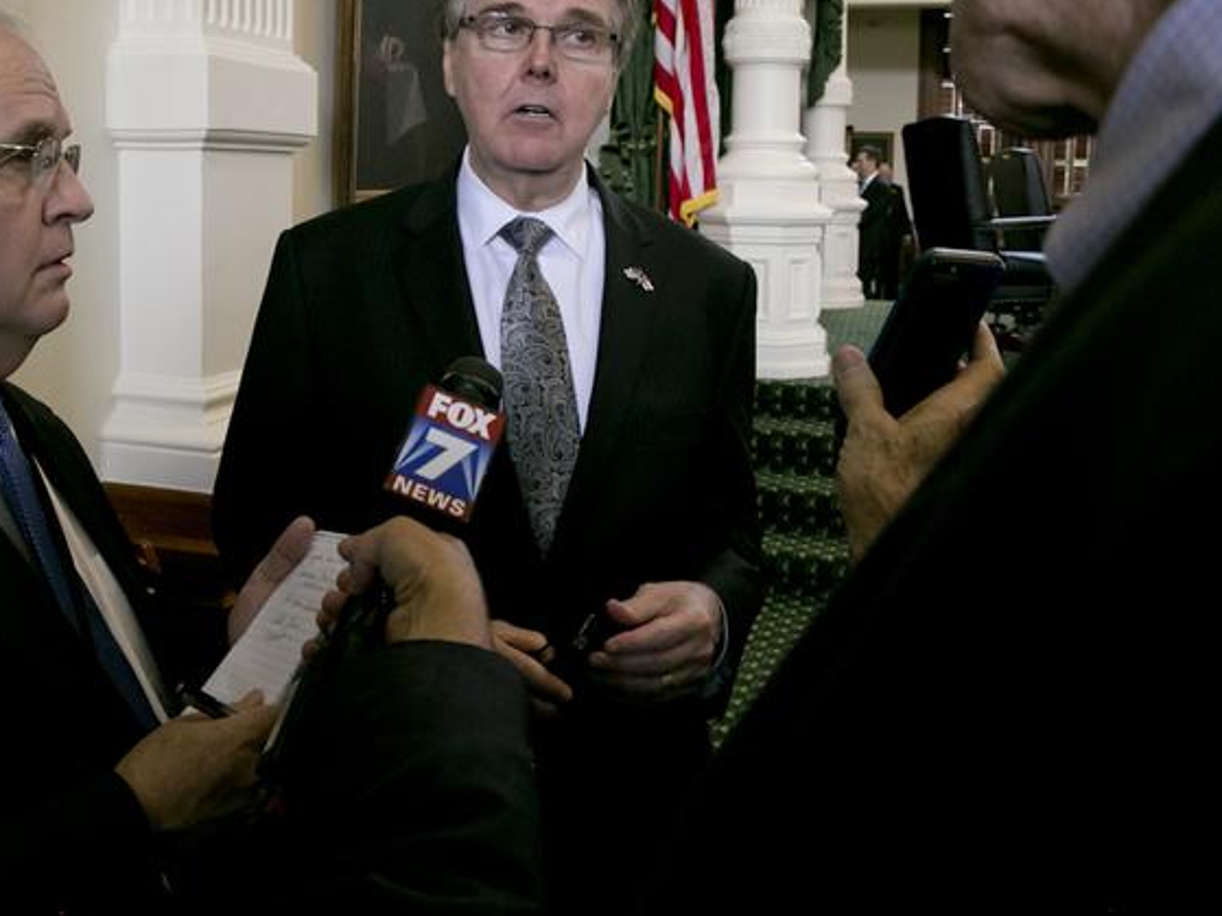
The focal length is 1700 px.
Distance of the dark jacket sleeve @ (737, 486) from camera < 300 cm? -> yes
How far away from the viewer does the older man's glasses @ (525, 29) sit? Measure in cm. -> 148.8
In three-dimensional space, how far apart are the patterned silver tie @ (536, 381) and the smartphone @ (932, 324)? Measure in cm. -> 45.3
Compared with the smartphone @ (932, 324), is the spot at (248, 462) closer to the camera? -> no
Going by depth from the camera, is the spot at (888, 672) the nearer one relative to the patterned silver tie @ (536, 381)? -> yes
